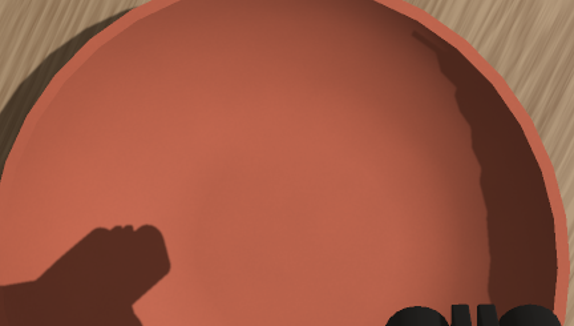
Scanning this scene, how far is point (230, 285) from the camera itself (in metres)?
0.256

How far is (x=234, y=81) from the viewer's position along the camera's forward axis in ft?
0.808

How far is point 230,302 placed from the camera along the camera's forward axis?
0.840ft

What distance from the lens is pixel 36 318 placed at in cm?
23.8

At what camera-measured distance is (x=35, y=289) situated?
0.239 meters

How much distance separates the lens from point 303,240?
252 millimetres

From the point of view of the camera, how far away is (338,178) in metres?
0.249

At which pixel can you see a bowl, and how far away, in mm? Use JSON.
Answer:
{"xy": [259, 217], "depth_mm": 253}
